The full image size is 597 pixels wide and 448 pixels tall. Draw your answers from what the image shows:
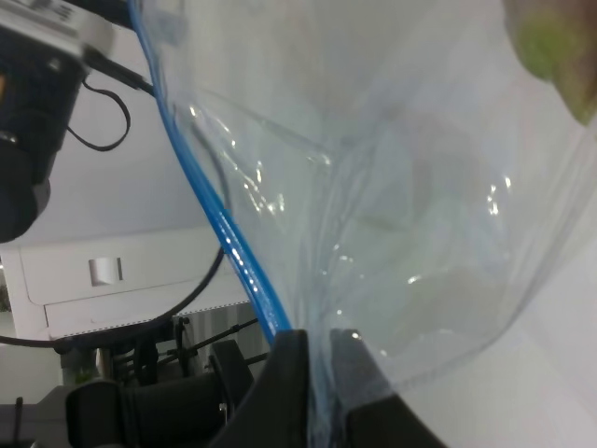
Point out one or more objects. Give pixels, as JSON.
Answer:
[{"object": "bag", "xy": [401, 234]}]

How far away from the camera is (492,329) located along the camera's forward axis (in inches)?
10.54

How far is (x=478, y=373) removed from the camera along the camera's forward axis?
10.79 inches

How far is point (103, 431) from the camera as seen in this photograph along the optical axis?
0.094 metres

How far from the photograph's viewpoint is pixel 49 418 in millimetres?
87

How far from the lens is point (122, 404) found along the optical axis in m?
0.101

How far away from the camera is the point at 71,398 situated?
0.095 meters

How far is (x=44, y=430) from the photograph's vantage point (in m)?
0.082
